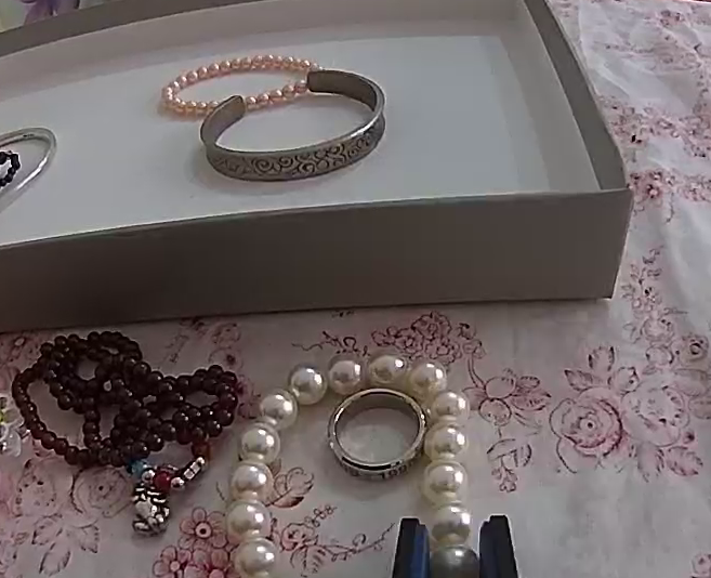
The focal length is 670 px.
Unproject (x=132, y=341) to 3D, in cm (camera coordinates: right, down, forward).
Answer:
(-6.0, 1.3, 17.3)

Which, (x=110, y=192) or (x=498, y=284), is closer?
(x=498, y=284)

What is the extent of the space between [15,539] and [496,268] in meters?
0.134

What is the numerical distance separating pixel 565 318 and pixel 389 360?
47mm

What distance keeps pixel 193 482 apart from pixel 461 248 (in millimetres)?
82

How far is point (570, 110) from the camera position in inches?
8.03

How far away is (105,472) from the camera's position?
0.148 metres

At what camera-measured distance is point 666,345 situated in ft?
0.505

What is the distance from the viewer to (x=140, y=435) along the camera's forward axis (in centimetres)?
14.9

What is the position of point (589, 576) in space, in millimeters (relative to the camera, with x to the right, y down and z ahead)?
(44, 55, 115)

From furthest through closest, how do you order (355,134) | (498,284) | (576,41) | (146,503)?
(576,41)
(355,134)
(498,284)
(146,503)

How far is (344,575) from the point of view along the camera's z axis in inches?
4.83

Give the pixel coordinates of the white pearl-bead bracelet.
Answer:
(257, 526)

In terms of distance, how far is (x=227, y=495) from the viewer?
0.457 feet

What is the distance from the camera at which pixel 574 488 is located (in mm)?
129

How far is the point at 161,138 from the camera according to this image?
257mm

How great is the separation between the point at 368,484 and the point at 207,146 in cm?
14.2
